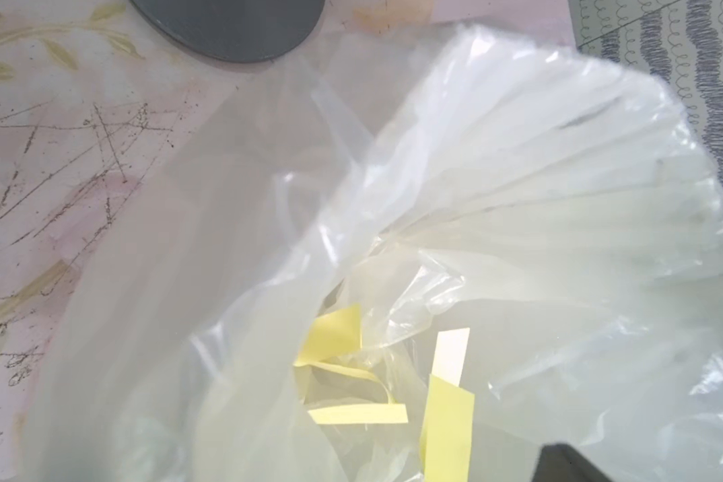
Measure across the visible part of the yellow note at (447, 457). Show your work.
True size ≈ 2.4 cm
Edges: (421, 455), (469, 460)
Size in pixels = √((469 − 421)² + (460 − 455)²) = 48 px
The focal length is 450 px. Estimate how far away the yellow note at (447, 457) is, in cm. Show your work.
Distance = focal length × true size / size in pixels = 450 × 2.4 / 48 = 22.5 cm
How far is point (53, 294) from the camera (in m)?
0.30
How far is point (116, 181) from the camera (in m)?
0.33
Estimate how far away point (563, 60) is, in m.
0.12
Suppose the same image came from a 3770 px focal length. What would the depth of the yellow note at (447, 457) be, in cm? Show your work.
Distance = focal length × true size / size in pixels = 3770 × 2.4 / 48 = 188.5 cm
